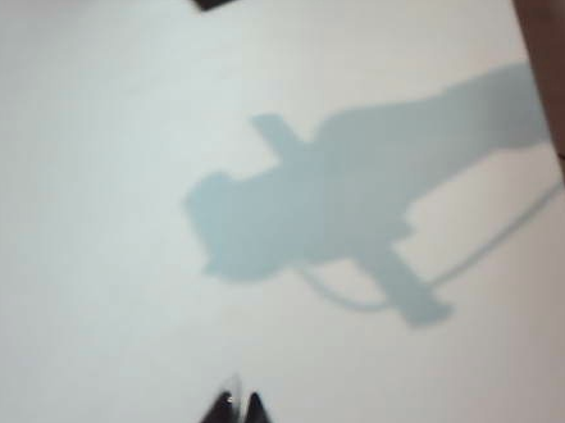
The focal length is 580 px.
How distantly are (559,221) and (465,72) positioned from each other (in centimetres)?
14.8

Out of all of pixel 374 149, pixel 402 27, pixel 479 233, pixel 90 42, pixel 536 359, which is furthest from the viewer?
pixel 90 42

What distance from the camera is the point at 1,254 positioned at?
0.343 meters

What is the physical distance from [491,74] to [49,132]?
31.9 cm

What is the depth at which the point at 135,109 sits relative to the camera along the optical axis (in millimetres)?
429

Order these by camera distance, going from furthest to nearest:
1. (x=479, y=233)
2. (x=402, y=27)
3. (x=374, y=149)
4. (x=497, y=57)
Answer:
(x=402, y=27) > (x=497, y=57) > (x=374, y=149) > (x=479, y=233)

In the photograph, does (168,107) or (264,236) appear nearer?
(264,236)

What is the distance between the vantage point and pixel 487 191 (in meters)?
0.333

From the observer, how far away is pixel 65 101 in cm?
44.5

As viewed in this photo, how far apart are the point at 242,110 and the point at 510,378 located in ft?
0.815

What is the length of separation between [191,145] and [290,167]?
73mm

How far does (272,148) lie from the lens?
1.251 ft

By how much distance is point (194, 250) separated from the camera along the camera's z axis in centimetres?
32.9

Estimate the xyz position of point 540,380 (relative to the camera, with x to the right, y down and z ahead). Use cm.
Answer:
(11.2, 7.3, 25.5)

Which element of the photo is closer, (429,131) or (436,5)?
(429,131)

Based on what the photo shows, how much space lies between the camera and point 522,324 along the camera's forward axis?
0.897ft

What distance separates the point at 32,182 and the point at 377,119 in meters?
0.231

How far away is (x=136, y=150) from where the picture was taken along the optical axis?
396mm

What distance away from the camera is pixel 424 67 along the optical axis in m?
0.425

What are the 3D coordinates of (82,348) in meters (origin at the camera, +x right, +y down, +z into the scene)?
(-0.099, 0.067, 0.294)

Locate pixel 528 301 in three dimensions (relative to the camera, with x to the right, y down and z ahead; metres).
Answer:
(0.119, 0.043, 0.282)

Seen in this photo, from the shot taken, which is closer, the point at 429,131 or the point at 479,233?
the point at 479,233

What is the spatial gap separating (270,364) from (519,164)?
19.1cm
